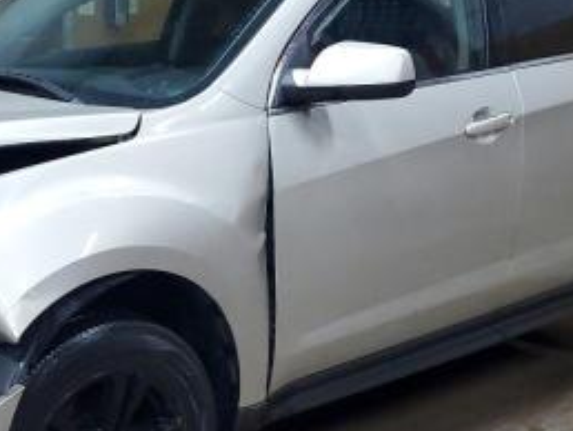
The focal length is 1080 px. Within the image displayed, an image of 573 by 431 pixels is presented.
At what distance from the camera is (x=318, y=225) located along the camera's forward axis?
2631mm

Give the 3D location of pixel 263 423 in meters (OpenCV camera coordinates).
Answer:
(-0.06, 0.51, 2.66)

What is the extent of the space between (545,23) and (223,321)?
150 cm

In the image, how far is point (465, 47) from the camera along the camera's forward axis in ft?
10.2

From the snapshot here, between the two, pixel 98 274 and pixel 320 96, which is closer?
pixel 98 274

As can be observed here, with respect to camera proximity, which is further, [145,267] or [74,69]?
[74,69]

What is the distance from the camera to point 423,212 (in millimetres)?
2905

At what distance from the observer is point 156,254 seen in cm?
226

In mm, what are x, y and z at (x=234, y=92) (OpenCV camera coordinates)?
(-122, -282, 2510)

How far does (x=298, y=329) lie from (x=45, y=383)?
2.52 feet

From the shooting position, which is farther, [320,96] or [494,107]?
[494,107]

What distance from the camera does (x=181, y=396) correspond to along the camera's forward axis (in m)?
2.37

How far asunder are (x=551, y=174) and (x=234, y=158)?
1234 mm

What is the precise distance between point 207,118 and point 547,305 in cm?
155

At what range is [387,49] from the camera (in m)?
2.51

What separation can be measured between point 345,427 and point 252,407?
0.85 metres

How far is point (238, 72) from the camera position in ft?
8.32

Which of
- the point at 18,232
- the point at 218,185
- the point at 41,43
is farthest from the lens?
the point at 41,43

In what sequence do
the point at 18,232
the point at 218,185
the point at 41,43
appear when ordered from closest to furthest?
the point at 18,232 → the point at 218,185 → the point at 41,43

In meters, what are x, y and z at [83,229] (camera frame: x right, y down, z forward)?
(-0.40, 0.03, 2.13)

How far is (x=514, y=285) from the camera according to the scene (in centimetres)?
333

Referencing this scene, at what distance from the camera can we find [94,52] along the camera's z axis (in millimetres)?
2889

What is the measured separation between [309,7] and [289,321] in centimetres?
76
